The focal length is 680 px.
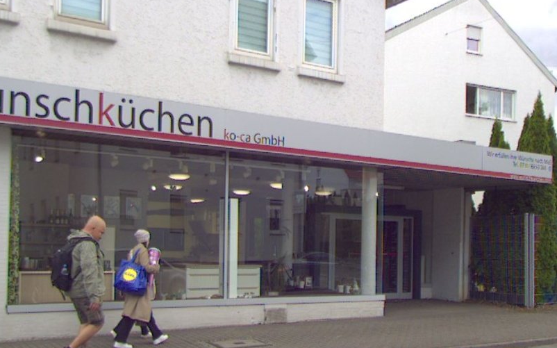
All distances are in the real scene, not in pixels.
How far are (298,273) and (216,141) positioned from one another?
5153 millimetres

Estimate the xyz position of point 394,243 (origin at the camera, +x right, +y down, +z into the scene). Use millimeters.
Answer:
(3052, 1769, 17901)

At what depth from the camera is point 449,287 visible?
17.6 m

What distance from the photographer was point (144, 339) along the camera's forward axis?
9.59 m

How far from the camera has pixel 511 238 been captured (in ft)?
54.2

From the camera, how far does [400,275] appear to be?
1923cm

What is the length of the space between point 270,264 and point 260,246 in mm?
1313

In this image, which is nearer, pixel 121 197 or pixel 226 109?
pixel 226 109

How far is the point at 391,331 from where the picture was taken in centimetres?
1109

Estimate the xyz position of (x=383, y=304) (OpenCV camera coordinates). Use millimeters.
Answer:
(2267, 2707, 14596)

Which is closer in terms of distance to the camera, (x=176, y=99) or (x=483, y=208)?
(x=176, y=99)

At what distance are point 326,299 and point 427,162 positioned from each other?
3.37 m

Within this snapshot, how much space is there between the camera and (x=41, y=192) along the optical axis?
13710 mm

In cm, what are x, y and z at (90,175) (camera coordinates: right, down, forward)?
(-429, 4, 1562)

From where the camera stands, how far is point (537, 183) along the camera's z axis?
16.5 metres

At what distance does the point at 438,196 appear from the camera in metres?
18.3

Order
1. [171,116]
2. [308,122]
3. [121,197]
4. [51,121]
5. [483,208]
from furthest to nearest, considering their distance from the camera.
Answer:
[483,208]
[121,197]
[308,122]
[171,116]
[51,121]

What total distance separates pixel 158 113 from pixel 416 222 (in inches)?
379

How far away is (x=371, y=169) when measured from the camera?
13611 mm

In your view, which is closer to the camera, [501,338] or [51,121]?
[51,121]

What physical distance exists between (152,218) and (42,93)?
35.6ft

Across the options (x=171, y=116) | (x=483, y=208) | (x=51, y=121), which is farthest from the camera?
(x=483, y=208)

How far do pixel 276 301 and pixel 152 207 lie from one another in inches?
358
